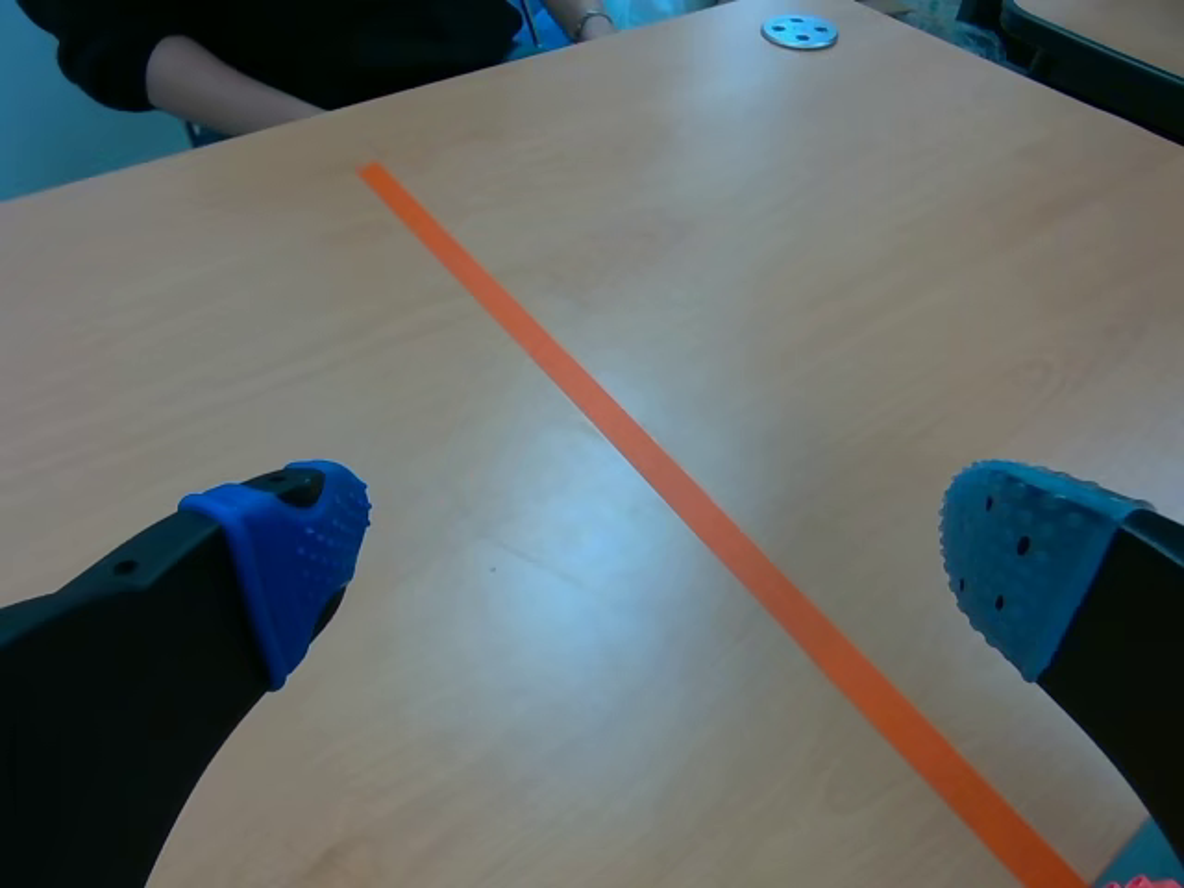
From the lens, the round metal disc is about 679 millimeters away.
